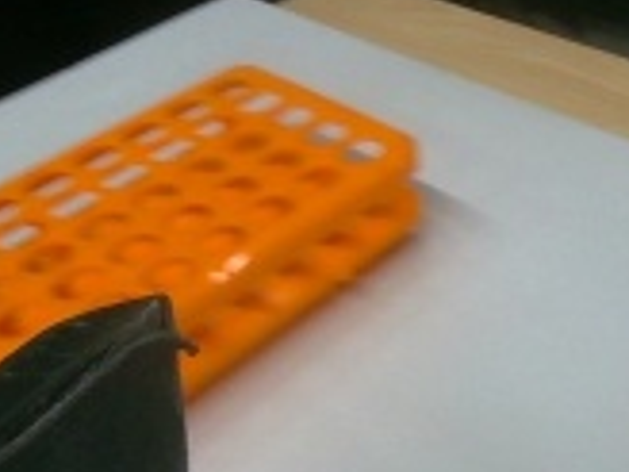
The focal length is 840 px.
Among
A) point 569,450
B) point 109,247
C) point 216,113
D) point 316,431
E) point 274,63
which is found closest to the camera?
point 569,450

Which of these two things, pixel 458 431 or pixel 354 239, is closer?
pixel 458 431

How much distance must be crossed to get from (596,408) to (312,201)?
0.129 meters

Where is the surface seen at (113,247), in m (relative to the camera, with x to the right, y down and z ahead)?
(-0.070, 0.005, 0.321)

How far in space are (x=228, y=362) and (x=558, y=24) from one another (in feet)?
4.551

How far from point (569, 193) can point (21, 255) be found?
0.223 meters

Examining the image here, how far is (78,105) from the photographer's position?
521 mm

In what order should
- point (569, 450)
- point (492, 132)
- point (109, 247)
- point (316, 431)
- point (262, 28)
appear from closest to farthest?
point (569, 450)
point (316, 431)
point (109, 247)
point (492, 132)
point (262, 28)

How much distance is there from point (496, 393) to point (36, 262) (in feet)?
0.567

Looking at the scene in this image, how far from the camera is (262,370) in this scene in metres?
0.323

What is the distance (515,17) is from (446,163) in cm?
123.4

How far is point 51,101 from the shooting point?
53.3 cm

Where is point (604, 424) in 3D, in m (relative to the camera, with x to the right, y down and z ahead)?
(0.097, 0.063, 0.266)

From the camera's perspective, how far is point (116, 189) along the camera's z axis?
0.351m

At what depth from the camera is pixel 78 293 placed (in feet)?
1.008

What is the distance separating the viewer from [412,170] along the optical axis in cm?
33.6

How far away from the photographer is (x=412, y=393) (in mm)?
298

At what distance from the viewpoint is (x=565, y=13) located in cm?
150.9

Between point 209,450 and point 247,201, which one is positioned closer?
point 209,450

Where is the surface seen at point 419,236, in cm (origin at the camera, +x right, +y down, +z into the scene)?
(4.7, 0.0, 36.5)

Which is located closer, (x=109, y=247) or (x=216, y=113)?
(x=109, y=247)

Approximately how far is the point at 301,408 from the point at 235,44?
0.307 m

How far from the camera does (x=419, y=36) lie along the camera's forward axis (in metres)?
0.557
